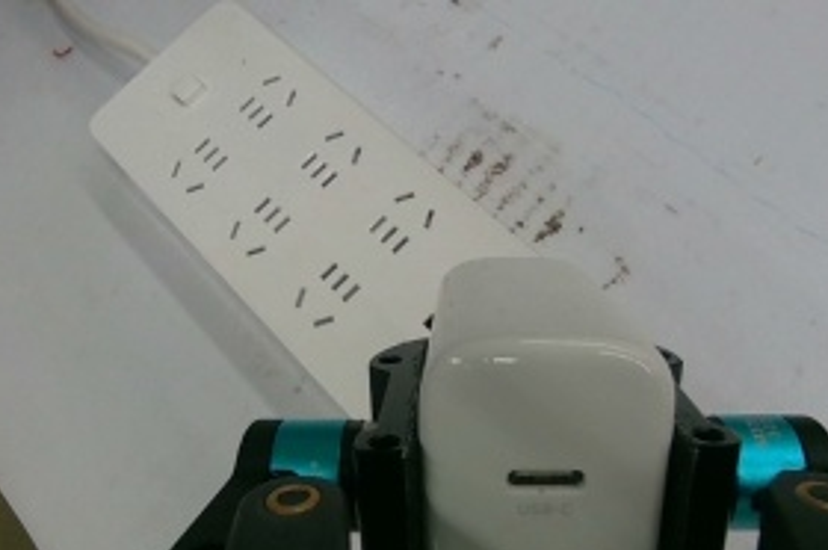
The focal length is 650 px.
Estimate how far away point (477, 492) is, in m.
0.080
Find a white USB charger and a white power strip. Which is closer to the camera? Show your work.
White USB charger: at (542, 430), depth ≈ 7.7 cm
White power strip: at (270, 190), depth ≈ 25.2 cm
Depths: 7.7 < 25.2
Answer: white USB charger
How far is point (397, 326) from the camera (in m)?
0.226
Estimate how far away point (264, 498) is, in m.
0.071
